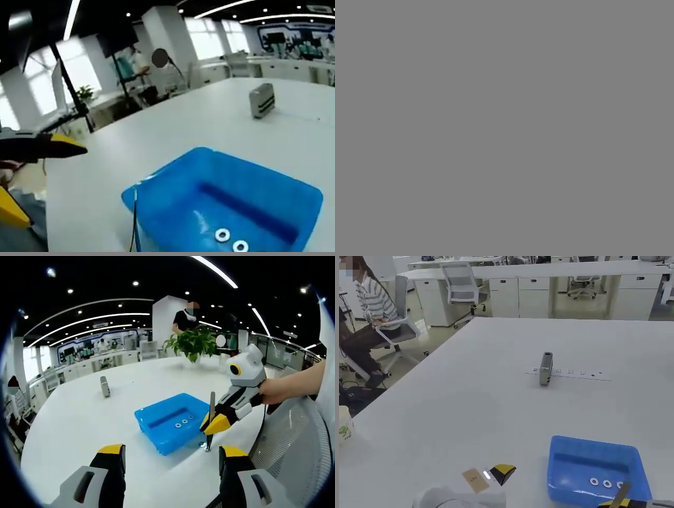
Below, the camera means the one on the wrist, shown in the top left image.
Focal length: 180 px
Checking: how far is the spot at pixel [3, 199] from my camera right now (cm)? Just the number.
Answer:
8.8
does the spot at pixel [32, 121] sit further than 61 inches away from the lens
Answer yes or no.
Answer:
Yes
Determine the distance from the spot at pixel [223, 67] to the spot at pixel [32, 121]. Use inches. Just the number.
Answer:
156.6
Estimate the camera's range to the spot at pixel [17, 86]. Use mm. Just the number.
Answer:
2976
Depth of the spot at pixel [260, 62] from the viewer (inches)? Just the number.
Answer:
91.4
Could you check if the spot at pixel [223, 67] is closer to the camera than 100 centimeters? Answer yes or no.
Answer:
No
